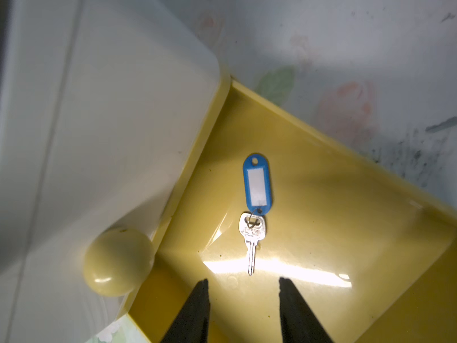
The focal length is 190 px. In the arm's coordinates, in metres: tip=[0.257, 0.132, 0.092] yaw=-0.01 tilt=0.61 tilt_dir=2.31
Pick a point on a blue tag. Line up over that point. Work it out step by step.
Blue tag: at (256, 166)
Where the gripper would land: (280, 237)
Gap right in the image ≈ -0.020 m
Gap up in the image ≈ 0.058 m
Image right, in the arm's axes = (cos(yaw), sin(yaw)) = (cos(-0.01), sin(-0.01)) = (1.000, -0.010)
Image up, in the arm's axes = (-sin(yaw), cos(yaw)) = (0.010, 1.000)
Move = gap right × image right + gap up × image up = -0.020 × (1.000, -0.010) + 0.058 × (0.010, 1.000) = (-0.019, 0.058) m
Target = tip + move = (0.257, 0.132) + (-0.019, 0.058) = (0.238, 0.190) m
Distance to move = √((-0.019)² + 0.058²) = 0.061 m
Lined up before moving (within 0.02 m)? 0.061 ≥ 0.02, so no
